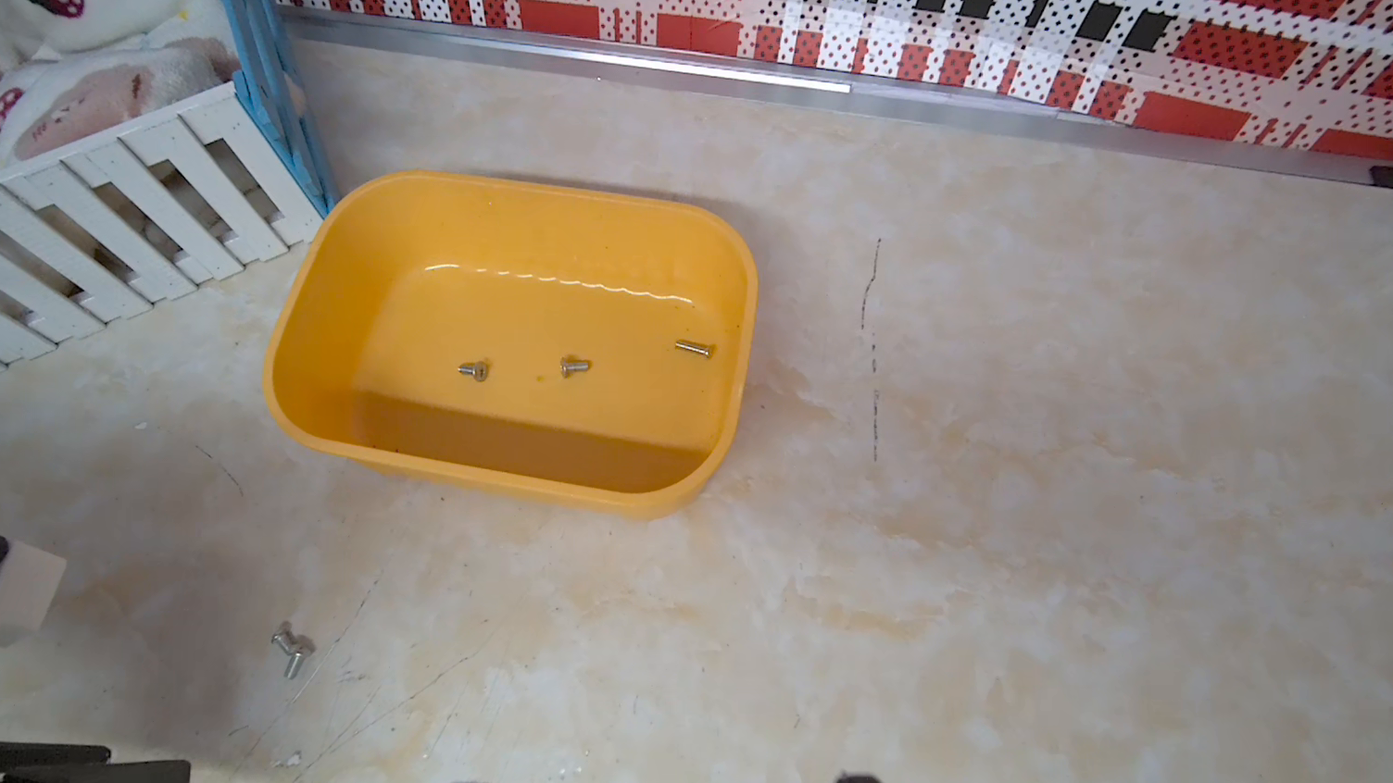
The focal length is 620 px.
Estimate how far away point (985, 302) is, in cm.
39.4
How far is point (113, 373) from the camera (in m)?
0.405
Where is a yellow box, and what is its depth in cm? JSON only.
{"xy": [453, 270], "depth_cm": 40.7}
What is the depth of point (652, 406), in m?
0.376
